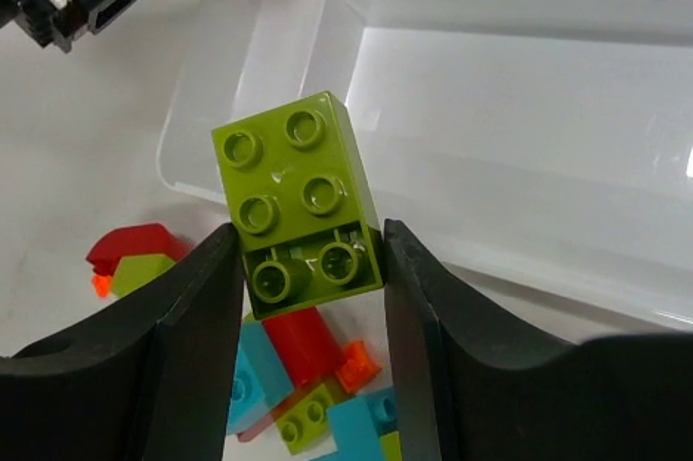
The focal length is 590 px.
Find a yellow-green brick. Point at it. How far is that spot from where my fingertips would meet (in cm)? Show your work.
Where the fingertips would meet: pixel (314, 234), depth ≈ 14.9 cm
Yellow-green brick: pixel (299, 192), depth ≈ 12.9 cm
Ahead = object depth - fingertip depth = 12.9 - 14.9 = -2.0 cm
Right of the fingertips ≈ -0.3 cm
Down from the fingertips ≈ -1.2 cm
Distance = √(ahead² + right² + down²) = √((-2.0)² + (-0.3)² + (-1.2)²) = 2.4 cm
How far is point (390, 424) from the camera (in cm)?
22.1
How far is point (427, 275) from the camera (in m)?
0.10
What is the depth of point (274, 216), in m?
0.13
